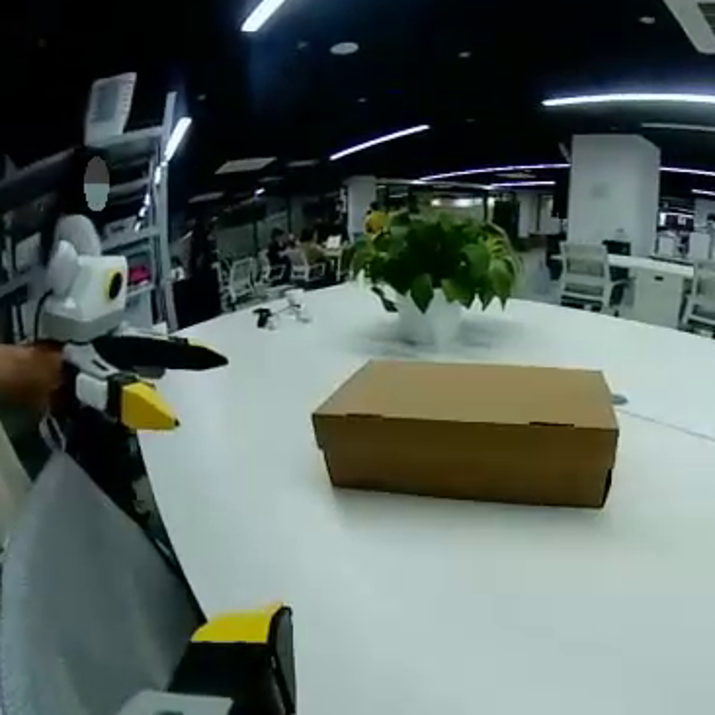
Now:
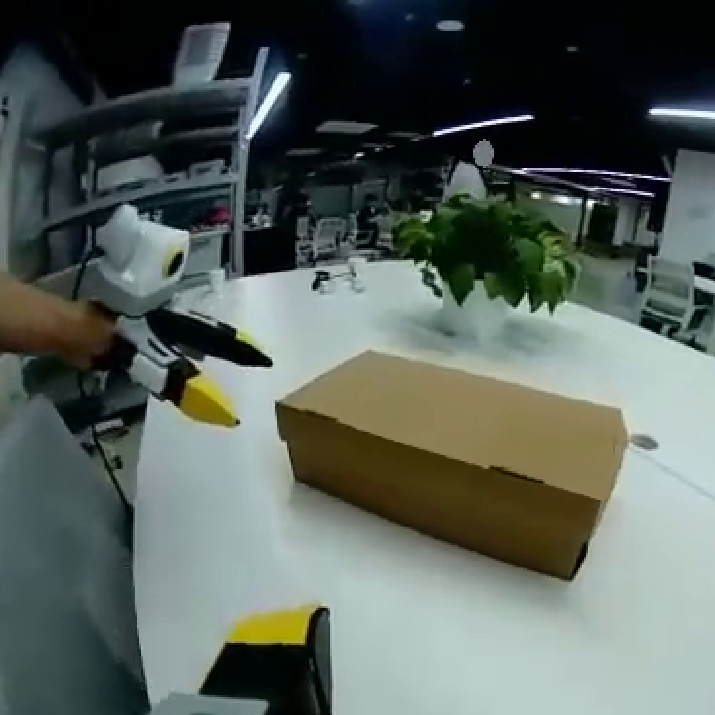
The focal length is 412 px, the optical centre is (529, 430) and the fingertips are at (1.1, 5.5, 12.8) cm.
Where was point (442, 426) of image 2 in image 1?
[471, 403]
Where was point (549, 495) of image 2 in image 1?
[577, 437]
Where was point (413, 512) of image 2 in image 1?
[449, 484]
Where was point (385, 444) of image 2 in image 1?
[430, 426]
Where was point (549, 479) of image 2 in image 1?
[577, 423]
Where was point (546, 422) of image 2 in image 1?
[551, 388]
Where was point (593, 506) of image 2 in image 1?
[614, 439]
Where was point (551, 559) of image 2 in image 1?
[581, 493]
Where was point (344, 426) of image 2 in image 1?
[388, 419]
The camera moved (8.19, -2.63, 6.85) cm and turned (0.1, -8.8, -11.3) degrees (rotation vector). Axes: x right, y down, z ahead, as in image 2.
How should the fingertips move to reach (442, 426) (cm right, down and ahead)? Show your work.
Same point in image 1: (471, 403)
Lens distortion: small
Corrected for the turn = (471, 403) rotated by (-0.1, 8.8, 11.3) degrees = (541, 399)
Shift in x = 541 − 442 = 99 px
Pixels from centre = 541 − 529 = 12 px
Depth = (focal length × move right − pixels from centre × move ahead) ÷ shift = (412 × 8.19 − 12 × 6.85) ÷ 99 = (3374.28 − 82.2) ÷ 99 = 3292.08 ÷ 99 = 33.3 cm
Right of the camera = (x − centre x) × depth ÷ focal length = (442 − 529) × 33.3 ÷ 412 = -7.0 cm
Down from the camera = (y − centre y) × depth ÷ focal length = (426 − 430) × 33.3 ÷ 412 = -0.3 cm
Offset = (right, down, depth) − fingertips = (-7.0, -0.3, 33.3) − (1.1, 5.5, 12.8) = (-8.1, -5.8, 20.5) cm
Between the fingers? no
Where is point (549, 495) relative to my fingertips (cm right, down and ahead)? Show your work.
Same point in image 1: (577, 437)
Lens distortion: small
Corrected for the turn = (577, 437) rotated by (-0.1, 8.8, 11.3) degrees = (640, 454)
Shift in x = 640 − 549 = 91 px
Pixels from centre = 640 − 529 = 111 px
Depth = (focal length × move right − pixels from centre × move ahead) ÷ shift = (412 × 8.19 − 111 × 6.85) ÷ 91 = (3374.28 − 760.35) ÷ 91 = 2613.93 ÷ 91 = 28.7 cm
Right of the camera = (x − centre x) × depth ÷ focal length = (549 − 529) × 28.7 ÷ 412 = 1.4 cm
Down from the camera = (y − centre y) × depth ÷ focal length = (495 − 430) × 28.7 ÷ 412 = 4.5 cm
Offset = (right, down, depth) − fingertips = (1.4, 4.5, 28.7) − (1.1, 5.5, 12.8) = (0.3, -1.0, 15.9) cm
Between the fingers? no
